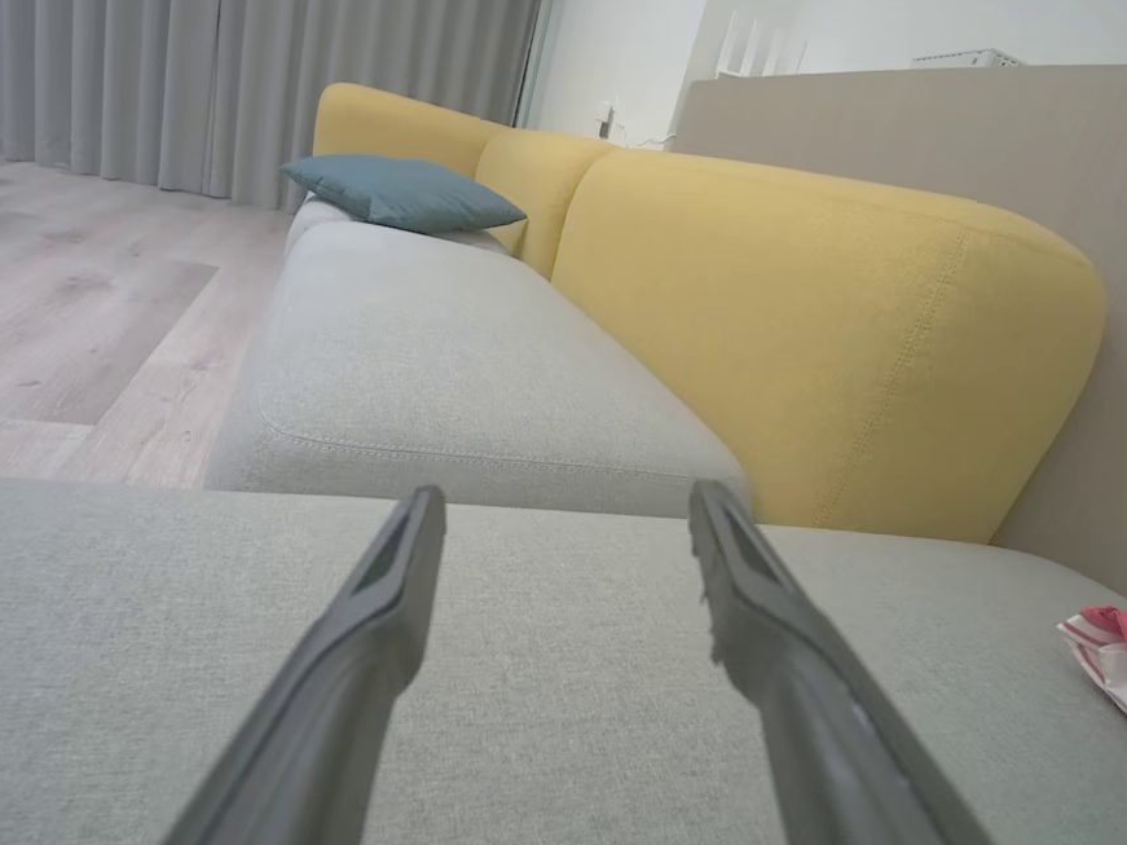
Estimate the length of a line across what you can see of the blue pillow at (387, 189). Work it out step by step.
True size ≈ 64.8 cm
Edges: (283, 169), (524, 217)
Size in the image = √((524 - 283)² + (217 - 169)²) = 246 px
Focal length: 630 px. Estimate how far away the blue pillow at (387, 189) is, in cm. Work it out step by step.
Depth = focal length · true size / size in the image = 630 · 64.8 / 246 = 166.0 cm
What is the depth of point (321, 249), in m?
1.129
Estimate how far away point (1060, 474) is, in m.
0.743
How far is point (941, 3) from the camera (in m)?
1.274
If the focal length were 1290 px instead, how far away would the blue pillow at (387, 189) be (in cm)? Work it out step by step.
Depth = focal length · true size / size in the image = 1290 · 64.8 / 246 = 339.8 cm
